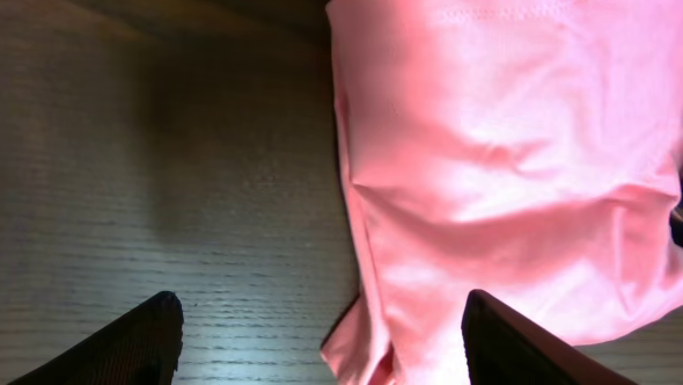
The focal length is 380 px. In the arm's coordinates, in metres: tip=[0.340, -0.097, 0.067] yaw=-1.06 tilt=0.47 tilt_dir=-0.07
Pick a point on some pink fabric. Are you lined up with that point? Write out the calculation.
Pink fabric: pixel (509, 65)
Where the gripper would land: (267, 239)
Gap right in the image ≈ 0.093 m
Gap up in the image ≈ 0.076 m
Image right, in the arm's axes = (cos(yaw), sin(yaw)) = (cos(-1.06), sin(-1.06)) = (0.489, -0.872)
Image up, in the arm's axes = (-sin(yaw), cos(yaw)) = (0.872, 0.489)
Move = gap right × image right + gap up × image up = 0.093 × (0.489, -0.872) + 0.076 × (0.872, 0.489) = (0.112, -0.044) m
New position = tip + move = (0.340, -0.097) + (0.112, -0.044) = (0.452, -0.141) m
Length of the move = √(0.112² + (-0.044)²) = 0.120 m
Lined up (within 0.02 m)? 0.120 ≥ 0.02, so no
